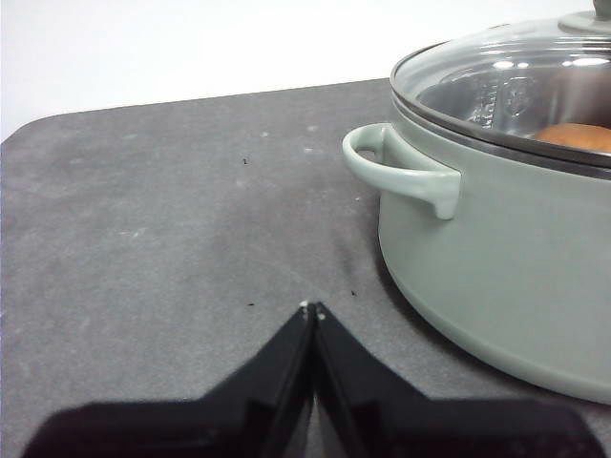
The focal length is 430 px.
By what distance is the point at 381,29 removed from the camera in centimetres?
73.2

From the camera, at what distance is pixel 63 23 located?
655 millimetres

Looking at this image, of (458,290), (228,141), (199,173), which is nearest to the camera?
(458,290)

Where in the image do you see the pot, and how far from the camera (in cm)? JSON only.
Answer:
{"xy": [496, 247], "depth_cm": 19.3}

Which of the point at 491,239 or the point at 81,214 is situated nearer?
the point at 491,239

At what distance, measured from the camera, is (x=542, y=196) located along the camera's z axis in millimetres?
169

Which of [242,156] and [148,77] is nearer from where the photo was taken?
[242,156]

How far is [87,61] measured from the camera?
68.9 cm

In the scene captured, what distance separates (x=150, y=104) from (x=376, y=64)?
39.4cm

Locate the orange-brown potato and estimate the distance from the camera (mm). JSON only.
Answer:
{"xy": [575, 135], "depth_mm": 274}

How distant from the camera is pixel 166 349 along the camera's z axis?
0.280m

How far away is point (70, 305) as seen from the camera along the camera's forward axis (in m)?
0.320

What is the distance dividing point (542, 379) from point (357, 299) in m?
0.126

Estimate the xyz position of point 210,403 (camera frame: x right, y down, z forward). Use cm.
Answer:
(-1.3, 2.3, 5.7)

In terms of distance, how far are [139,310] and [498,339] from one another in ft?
0.773

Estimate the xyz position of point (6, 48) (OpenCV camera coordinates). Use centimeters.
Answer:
(-46.6, -27.7, 65.7)

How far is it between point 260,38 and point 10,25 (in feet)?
1.215

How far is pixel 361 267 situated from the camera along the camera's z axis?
334mm

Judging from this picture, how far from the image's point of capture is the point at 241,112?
0.660 m
